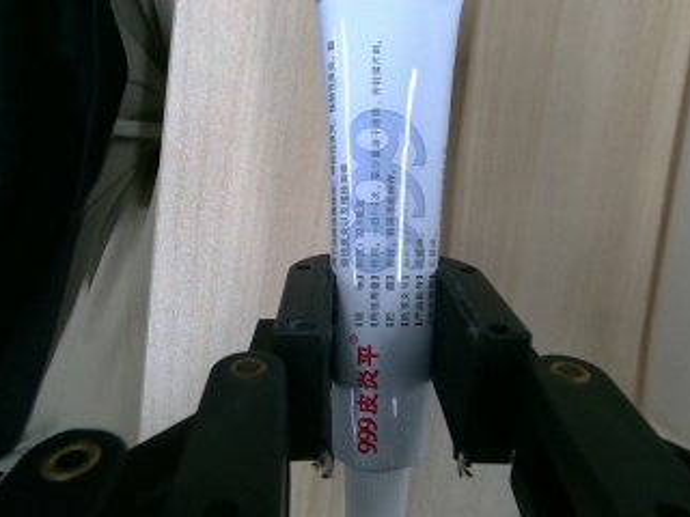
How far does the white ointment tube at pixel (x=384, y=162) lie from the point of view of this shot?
The white ointment tube at pixel (x=384, y=162) sits about 8.7 cm away.
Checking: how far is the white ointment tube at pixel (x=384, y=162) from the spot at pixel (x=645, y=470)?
I get 6.0 cm.
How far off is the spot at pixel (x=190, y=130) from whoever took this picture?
It's roughly 13.2 cm from the lens.
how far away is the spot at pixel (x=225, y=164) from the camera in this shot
Estimated at 13.4 cm.
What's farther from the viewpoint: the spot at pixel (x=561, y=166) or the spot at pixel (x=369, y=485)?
The spot at pixel (x=561, y=166) is further.
